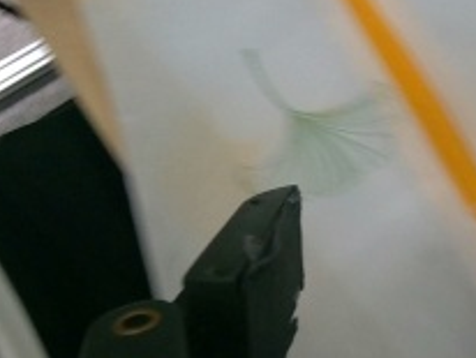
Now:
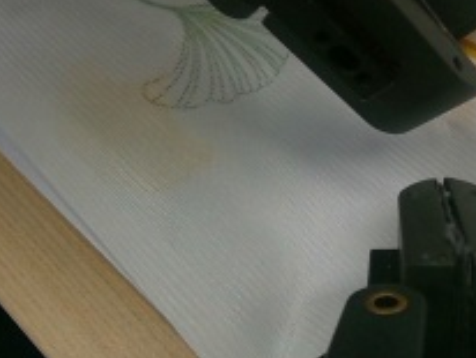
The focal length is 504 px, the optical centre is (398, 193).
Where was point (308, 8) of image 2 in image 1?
moved
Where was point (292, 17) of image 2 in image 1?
moved
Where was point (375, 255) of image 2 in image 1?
on the gripper
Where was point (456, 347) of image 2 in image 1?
on the gripper
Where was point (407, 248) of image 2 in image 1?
on the gripper
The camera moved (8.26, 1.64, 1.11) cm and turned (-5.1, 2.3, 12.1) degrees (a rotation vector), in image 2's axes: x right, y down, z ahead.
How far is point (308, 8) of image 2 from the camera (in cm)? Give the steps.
In image 1: it moved, so can't triangulate
Depth by eye ≈ 9.0 cm
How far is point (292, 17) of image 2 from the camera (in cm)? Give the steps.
In image 1: it moved, so can't triangulate
Depth by eye ≈ 9.1 cm
